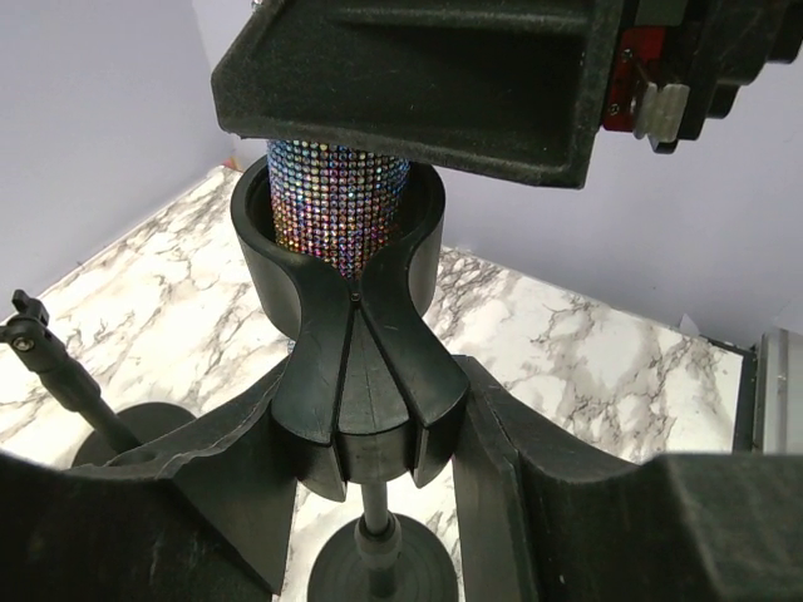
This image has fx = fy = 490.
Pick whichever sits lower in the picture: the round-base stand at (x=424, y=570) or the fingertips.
the round-base stand at (x=424, y=570)
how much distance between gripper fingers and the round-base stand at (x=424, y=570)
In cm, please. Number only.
27.5
